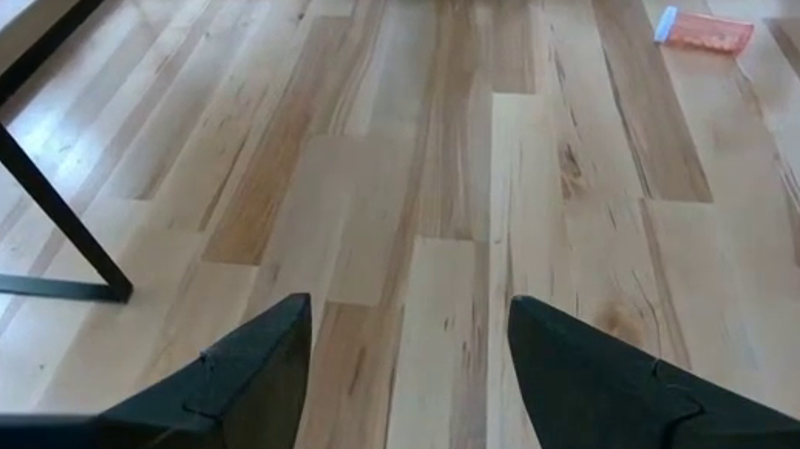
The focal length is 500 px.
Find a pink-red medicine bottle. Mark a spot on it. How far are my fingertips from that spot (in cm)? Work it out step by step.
Where the fingertips would meet: pixel (420, 320), depth ≈ 11.0 cm
Pink-red medicine bottle: pixel (688, 30), depth ≈ 39.5 cm
Forward = object depth - fingertip depth = 39.5 - 11.0 = 28.5 cm
Right of the fingertips ≈ 24.0 cm
Down from the fingertips ≈ -18.1 cm
Distance = √(forward² + right² + down²) = √(28.5² + 24.0² + (-18.1)²) = 41.4 cm
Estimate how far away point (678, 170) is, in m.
0.314
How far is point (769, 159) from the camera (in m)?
0.315
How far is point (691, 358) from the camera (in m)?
0.239
